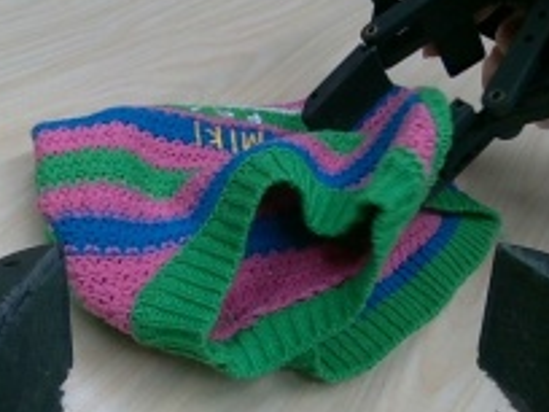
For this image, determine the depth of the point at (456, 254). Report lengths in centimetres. 23.5 centimetres
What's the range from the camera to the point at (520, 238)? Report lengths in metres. 0.294 metres
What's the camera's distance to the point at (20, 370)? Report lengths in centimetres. 7.4 centimetres
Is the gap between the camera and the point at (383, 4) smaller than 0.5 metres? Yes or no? yes
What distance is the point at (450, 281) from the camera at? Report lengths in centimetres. 22.7 centimetres
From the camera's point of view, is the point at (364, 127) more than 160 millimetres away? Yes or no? yes
